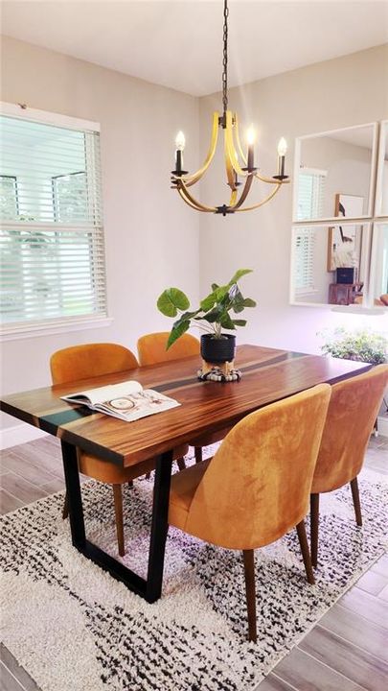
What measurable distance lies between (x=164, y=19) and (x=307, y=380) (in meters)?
2.25

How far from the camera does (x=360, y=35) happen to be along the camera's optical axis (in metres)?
3.01

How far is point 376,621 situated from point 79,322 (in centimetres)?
267

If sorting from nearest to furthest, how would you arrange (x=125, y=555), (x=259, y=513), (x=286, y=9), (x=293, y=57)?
(x=259, y=513) < (x=125, y=555) < (x=286, y=9) < (x=293, y=57)

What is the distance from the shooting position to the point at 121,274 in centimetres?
384

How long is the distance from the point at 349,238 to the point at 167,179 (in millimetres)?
1627

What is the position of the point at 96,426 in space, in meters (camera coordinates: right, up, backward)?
(-0.33, -0.27, -1.61)

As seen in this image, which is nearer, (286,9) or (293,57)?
(286,9)

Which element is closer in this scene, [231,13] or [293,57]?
[231,13]

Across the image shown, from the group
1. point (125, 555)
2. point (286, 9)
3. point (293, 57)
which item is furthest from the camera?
point (293, 57)

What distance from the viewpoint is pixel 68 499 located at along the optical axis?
7.07ft

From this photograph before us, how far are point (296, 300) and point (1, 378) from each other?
2292 millimetres

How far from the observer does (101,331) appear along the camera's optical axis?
3.76 m

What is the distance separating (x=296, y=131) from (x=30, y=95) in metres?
1.93

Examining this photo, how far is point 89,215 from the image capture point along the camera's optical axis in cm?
359

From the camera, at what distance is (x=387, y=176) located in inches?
126

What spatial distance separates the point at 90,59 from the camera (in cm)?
334

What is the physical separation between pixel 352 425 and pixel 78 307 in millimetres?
2372

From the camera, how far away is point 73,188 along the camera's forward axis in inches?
136

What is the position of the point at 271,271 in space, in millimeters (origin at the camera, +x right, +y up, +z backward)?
(650, 622, -3979)

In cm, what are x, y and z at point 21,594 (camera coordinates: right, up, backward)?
(-68, -98, -186)

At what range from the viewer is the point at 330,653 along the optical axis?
1.59m

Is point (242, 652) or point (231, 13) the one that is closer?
point (242, 652)
